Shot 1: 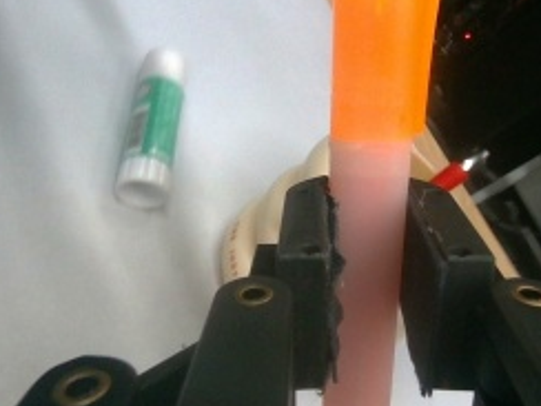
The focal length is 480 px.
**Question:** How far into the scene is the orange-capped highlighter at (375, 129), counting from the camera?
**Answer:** Estimated at 0.082 m.

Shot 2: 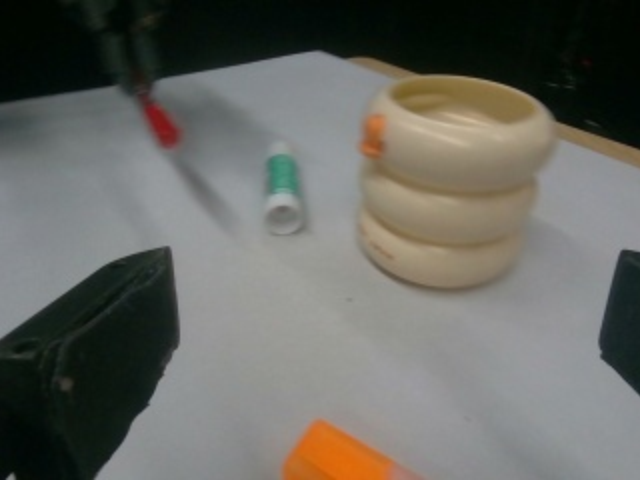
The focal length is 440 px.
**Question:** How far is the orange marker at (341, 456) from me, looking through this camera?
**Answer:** Around 0.160 m.

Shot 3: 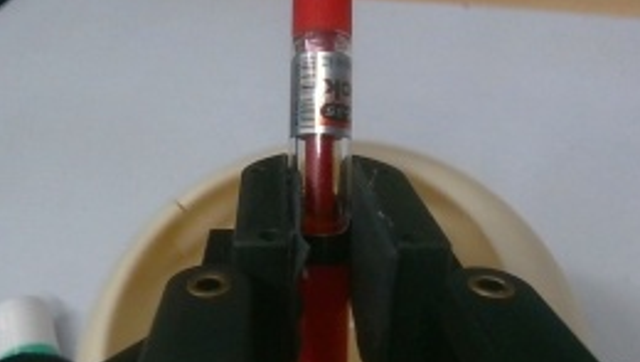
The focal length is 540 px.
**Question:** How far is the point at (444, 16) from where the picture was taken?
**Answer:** Maybe 0.312 m.

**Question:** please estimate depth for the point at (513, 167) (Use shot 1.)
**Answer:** Around 1.728 m.

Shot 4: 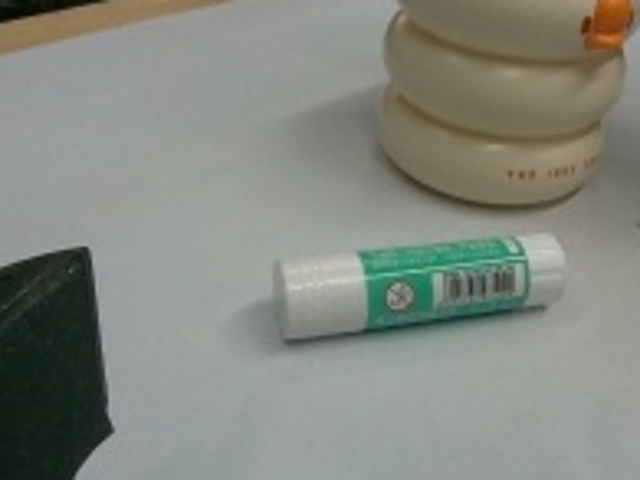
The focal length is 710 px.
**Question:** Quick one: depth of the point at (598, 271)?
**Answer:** The camera is 0.266 m from the point at (598, 271).

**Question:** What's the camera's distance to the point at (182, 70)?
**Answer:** About 0.398 m from the camera.

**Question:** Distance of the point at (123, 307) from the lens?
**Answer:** It's about 0.241 m away.

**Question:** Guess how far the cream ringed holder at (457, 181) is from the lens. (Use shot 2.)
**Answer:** About 0.206 m from the camera.

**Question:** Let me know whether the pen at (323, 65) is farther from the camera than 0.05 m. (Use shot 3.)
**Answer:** yes

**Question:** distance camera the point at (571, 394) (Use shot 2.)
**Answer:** The point at (571, 394) sits about 0.197 m away.

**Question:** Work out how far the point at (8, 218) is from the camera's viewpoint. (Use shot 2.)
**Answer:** 0.311 m, roughly.

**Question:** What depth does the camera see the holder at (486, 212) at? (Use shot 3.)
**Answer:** That's 0.109 m.

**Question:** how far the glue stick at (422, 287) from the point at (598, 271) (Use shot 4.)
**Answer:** They're about 0.086 m apart.

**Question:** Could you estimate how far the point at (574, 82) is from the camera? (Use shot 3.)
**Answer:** I'd estimate 0.260 m.

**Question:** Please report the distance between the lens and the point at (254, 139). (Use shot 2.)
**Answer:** I'd say 0.419 m.

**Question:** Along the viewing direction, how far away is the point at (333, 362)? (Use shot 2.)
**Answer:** 0.213 m or so.

